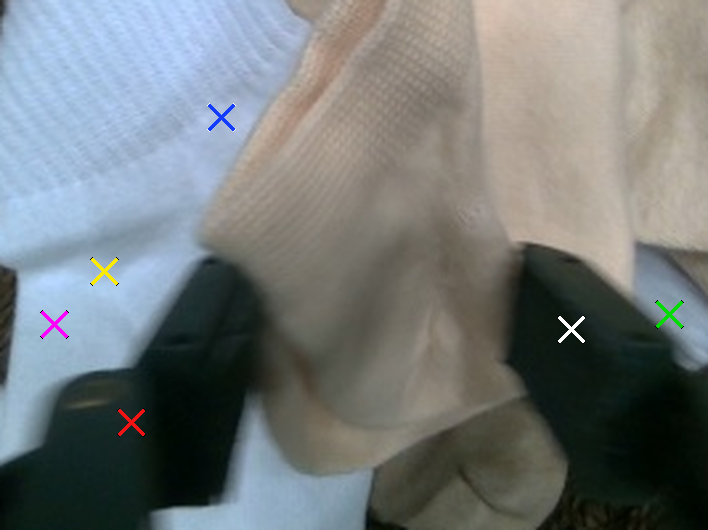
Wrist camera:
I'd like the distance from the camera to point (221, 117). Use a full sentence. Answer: From where the picture was taken, point (221, 117) is about 11.0 cm away.
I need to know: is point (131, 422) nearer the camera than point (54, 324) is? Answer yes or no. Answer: yes
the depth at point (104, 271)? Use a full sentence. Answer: Point (104, 271) lies at roughly 12.1 cm from the camera.
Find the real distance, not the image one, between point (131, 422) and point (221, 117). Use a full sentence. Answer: The real-world distance between point (131, 422) and point (221, 117) is approximately 6.7 cm.
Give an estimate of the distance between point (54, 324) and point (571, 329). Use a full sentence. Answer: The 3D distance between point (54, 324) and point (571, 329) comes to 10.1 cm.
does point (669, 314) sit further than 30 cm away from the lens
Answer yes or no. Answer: no
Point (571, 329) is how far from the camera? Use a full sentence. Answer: The depth of point (571, 329) is 7.8 cm.
